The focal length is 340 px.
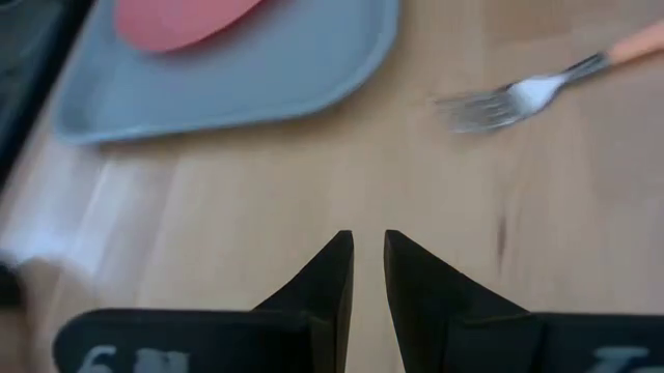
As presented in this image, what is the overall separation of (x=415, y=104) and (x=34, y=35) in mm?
551

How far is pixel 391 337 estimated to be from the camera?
17.6 centimetres

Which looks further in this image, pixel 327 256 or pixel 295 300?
pixel 327 256

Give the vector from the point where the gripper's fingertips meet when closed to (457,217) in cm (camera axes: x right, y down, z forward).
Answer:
(5.8, -0.4, 7.7)

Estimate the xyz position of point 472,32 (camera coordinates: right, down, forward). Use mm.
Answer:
(93, -107, 226)

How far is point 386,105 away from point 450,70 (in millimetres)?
47

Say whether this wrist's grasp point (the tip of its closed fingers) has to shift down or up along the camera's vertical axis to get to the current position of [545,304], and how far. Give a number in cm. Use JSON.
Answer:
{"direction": "down", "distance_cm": 3.6}

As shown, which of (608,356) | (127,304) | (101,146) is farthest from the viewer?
(101,146)

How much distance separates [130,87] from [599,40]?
1.273 ft

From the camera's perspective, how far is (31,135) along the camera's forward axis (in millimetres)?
376

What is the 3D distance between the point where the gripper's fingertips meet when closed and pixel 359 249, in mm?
91

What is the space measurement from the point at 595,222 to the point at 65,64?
556mm

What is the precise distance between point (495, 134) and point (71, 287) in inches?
13.05

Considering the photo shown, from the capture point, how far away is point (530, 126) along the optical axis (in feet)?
0.626

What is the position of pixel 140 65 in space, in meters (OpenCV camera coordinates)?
(-0.200, -0.128, 0.343)

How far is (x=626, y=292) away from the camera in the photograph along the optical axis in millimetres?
151

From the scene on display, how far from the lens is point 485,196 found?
0.186 meters

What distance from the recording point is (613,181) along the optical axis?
0.550ft

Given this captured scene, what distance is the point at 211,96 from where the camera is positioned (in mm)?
289

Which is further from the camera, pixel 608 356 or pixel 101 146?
pixel 101 146

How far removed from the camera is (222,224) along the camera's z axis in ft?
0.782

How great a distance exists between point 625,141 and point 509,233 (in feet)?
0.250

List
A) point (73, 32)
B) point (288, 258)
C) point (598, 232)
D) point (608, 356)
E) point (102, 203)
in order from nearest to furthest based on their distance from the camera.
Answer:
point (608, 356), point (598, 232), point (288, 258), point (102, 203), point (73, 32)

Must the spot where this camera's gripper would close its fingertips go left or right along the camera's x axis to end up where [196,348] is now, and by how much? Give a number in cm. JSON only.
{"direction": "left", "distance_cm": 2.5}

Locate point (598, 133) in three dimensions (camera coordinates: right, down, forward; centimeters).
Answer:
(14.1, -3.0, 17.8)

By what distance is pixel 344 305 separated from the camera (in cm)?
7.7

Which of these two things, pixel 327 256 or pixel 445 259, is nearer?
pixel 327 256
